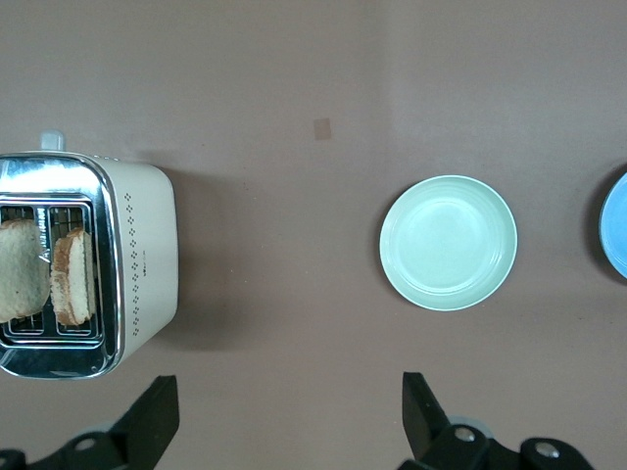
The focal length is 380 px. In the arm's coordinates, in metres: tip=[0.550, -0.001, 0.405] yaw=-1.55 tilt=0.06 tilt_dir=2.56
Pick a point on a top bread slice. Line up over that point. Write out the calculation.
Top bread slice: at (24, 271)
Going straight down, the gripper lands at: (319, 243)
Offset right in the image ≈ -0.310 m
Offset up in the image ≈ 0.000 m
Image right, in the arm's axes = (cos(yaw), sin(yaw)) = (cos(-1.55), sin(-1.55)) = (0.021, -1.000)
Image up, in the arm's axes = (-sin(yaw), cos(yaw)) = (1.000, 0.021)
Move = offset right × image right + offset up × image up = -0.310 × (0.021, -1.000) + 0.000 × (1.000, 0.021) = (-0.007, 0.310) m
New position = tip + move = (0.550, -0.001) + (-0.007, 0.310) = (0.543, 0.309) m
Distance to move = √((-0.007)² + 0.310²) = 0.310 m
Lined up to begin with (within 0.02 m)? 0.310 ≥ 0.02, so no
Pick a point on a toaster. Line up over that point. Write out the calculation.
Toaster: at (120, 201)
Going straight down, the gripper lands at: (319, 243)
Offset right in the image ≈ -0.210 m
Offset up in the image ≈ 0.073 m
Image right, in the arm's axes = (cos(yaw), sin(yaw)) = (cos(-1.55), sin(-1.55)) = (0.021, -1.000)
Image up, in the arm's axes = (-sin(yaw), cos(yaw)) = (1.000, 0.021)
Move = offset right × image right + offset up × image up = -0.210 × (0.021, -1.000) + 0.073 × (1.000, 0.021) = (0.069, 0.212) m
New position = tip + move = (0.550, -0.001) + (0.069, 0.212) = (0.619, 0.211) m
Distance to move = √(0.069² + 0.212²) = 0.223 m
Lined up to begin with (within 0.02 m)? 0.223 ≥ 0.02, so no
